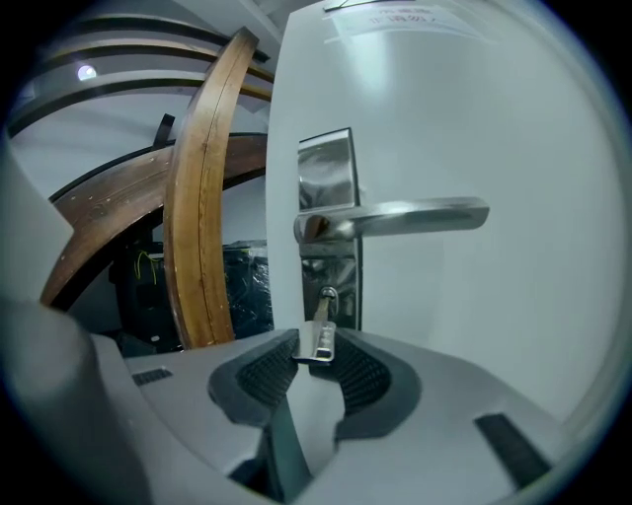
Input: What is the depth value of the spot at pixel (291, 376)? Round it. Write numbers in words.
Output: nine centimetres
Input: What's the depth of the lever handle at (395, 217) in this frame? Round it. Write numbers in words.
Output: seven centimetres
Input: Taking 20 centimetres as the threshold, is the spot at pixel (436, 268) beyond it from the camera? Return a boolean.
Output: false
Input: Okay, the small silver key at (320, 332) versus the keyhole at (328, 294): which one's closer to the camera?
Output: the small silver key
